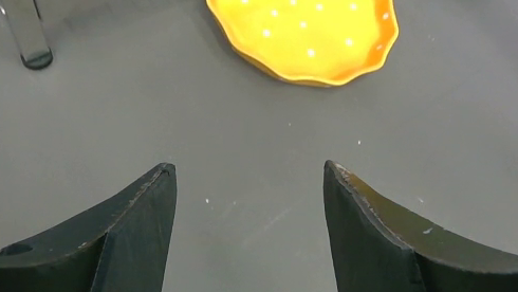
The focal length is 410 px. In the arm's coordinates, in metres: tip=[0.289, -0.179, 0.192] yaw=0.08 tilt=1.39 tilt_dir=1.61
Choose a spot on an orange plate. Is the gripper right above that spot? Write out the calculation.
Orange plate: pixel (302, 7)
Going straight down, the gripper lands at: (198, 261)
Gap right in the image ≈ 0.087 m
Gap up in the image ≈ 0.245 m
Image right, in the arm's axes = (cos(yaw), sin(yaw)) = (cos(0.08), sin(0.08)) = (0.997, 0.080)
Image up, in the arm's axes = (-sin(yaw), cos(yaw)) = (-0.080, 0.997)
Move = gap right × image right + gap up × image up = 0.087 × (0.997, 0.080) + 0.245 × (-0.080, 0.997) = (0.067, 0.251) m
Goal = tip + move = (0.289, -0.179) + (0.067, 0.251) = (0.356, 0.072) m
Length of the move = √(0.067² + 0.251²) = 0.260 m
Lined up (within 0.02 m)? 0.260 ≥ 0.02, so no
